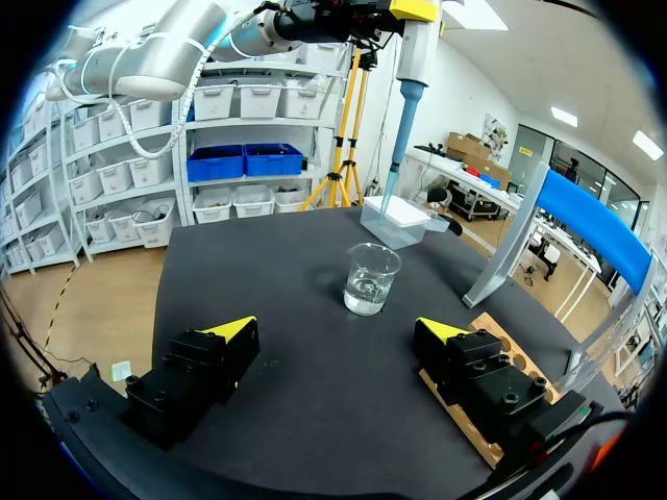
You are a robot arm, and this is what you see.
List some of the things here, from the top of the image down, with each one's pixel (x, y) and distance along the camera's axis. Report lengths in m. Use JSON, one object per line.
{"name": "white storage bin", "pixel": [256, 100], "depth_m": 1.121}
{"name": "white storage bin", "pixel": [212, 101], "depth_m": 1.004}
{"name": "blue plastic bin", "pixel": [262, 159], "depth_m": 1.375}
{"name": "blue plastic bin", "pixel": [217, 163], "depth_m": 1.242}
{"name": "white storage bin", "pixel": [247, 200], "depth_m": 1.791}
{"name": "white storage bin", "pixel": [291, 201], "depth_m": 1.924}
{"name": "white storage bin", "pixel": [210, 205], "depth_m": 1.640}
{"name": "white storage bin", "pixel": [152, 232], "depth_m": 1.159}
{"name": "glass beaker", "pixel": [374, 267], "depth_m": 0.276}

